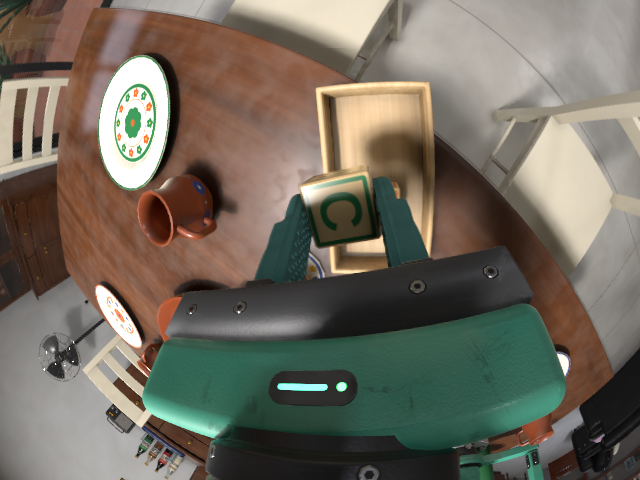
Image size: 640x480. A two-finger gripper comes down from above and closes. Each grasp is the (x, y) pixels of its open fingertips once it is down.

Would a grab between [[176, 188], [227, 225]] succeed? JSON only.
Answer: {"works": false, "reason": "finger_hits_object"}

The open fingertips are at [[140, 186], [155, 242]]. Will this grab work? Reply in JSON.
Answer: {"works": false, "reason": "misses"}

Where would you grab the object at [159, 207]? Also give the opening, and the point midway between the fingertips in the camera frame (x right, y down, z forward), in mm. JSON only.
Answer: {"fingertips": [[165, 177], [183, 244]], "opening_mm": 90, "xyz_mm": [-187, -36, 273]}

